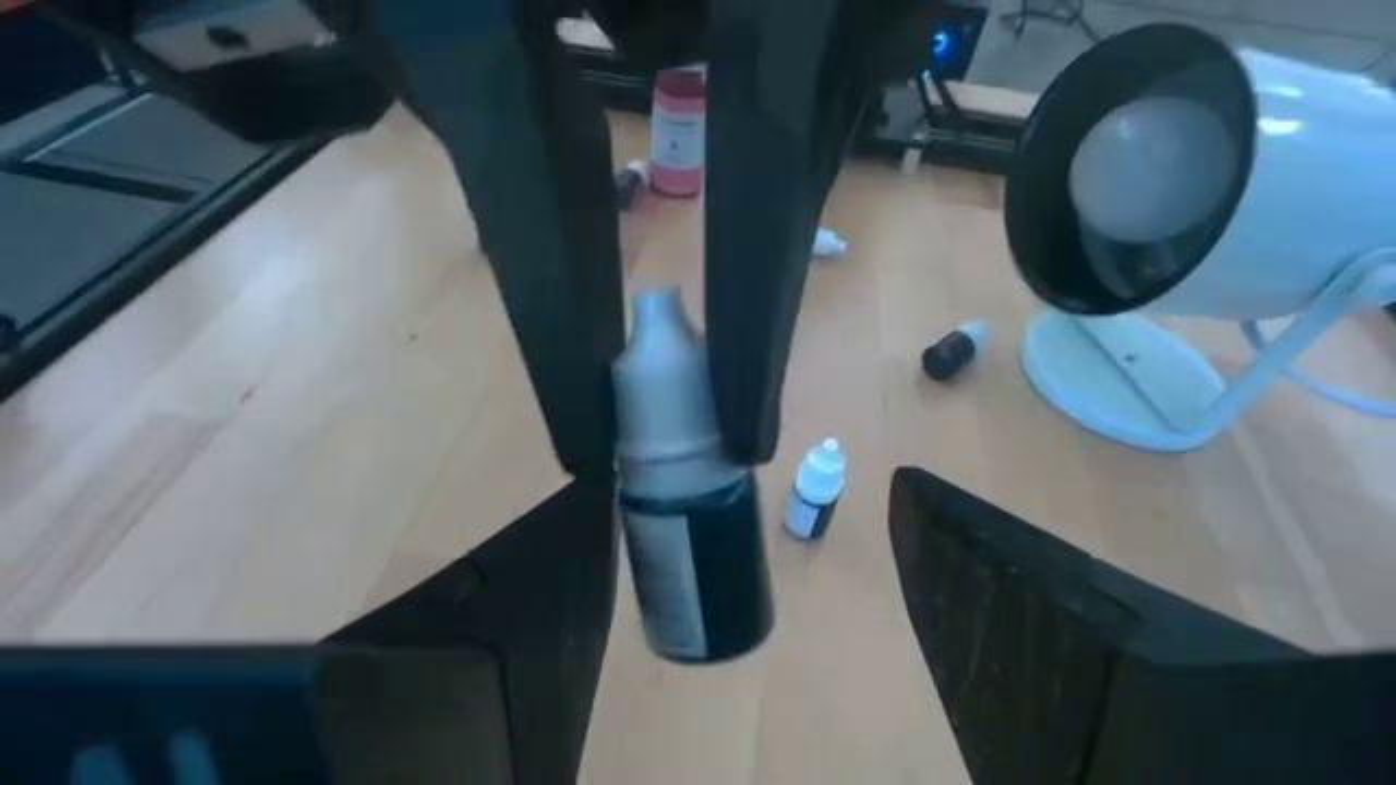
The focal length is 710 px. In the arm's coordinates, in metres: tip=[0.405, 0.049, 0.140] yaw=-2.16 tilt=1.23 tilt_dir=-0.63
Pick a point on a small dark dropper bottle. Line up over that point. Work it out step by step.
Small dark dropper bottle: at (688, 506)
Spot straight below the gripper: (763, 510)
Error right in the picture: about -0.012 m
Error up in the picture: about -0.011 m
Picture right, in the arm's axes = (cos(yaw), sin(yaw)) = (cos(-2.16), sin(-2.16)) = (-0.556, -0.831)
Picture up, in the arm's axes = (-sin(yaw), cos(yaw)) = (0.831, -0.556)
Move = error right * picture right + error up * picture up = -0.012 * (-0.556, -0.831) + (-0.011) * (0.831, -0.556) = (-0.002, 0.016) m
Goal = tip + move = (0.405, 0.049) + (-0.002, 0.016) = (0.403, 0.065) m
Distance to move = sqrt((-0.002)^2 + 0.016^2) = 0.016 m
Already lined up (within 0.02 m)? 0.016 < 0.02, so yes
